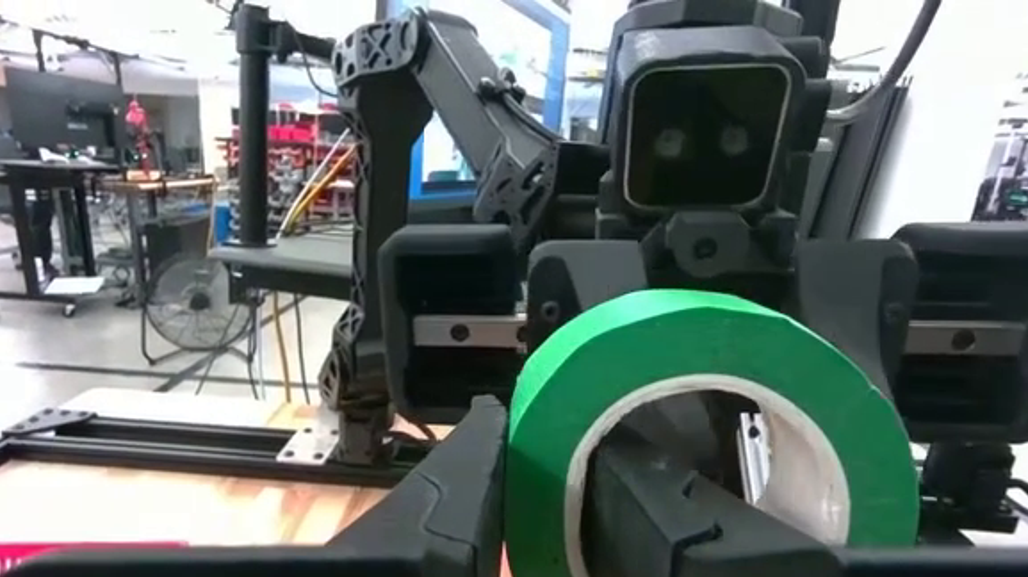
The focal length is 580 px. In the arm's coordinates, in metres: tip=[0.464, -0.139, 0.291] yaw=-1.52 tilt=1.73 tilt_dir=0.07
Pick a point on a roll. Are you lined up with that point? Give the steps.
Roll: pixel (695, 385)
Spot straight below the gripper: (539, 426)
Offset right in the image ≈ 0.020 m
Offset up in the image ≈ -0.018 m (measured parallel to the ground, though from here the point appears above the landing spot)
Image right, in the arm's axes = (cos(yaw), sin(yaw)) = (cos(-1.52), sin(-1.52)) = (0.051, -0.999)
Image up, in the arm's axes = (-sin(yaw), cos(yaw)) = (0.999, 0.051)
Move = offset right · image right + offset up · image up = 0.020 · (0.051, -0.999) + (-0.018) · (0.999, 0.051) = (-0.017, -0.021) m
Goal = tip + move = (0.464, -0.139) + (-0.017, -0.021) = (0.447, -0.160) m
Distance to move = √((-0.017)² + (-0.021)²) = 0.027 m
Lined up (within 0.02 m)? 0.027 ≥ 0.02, so no
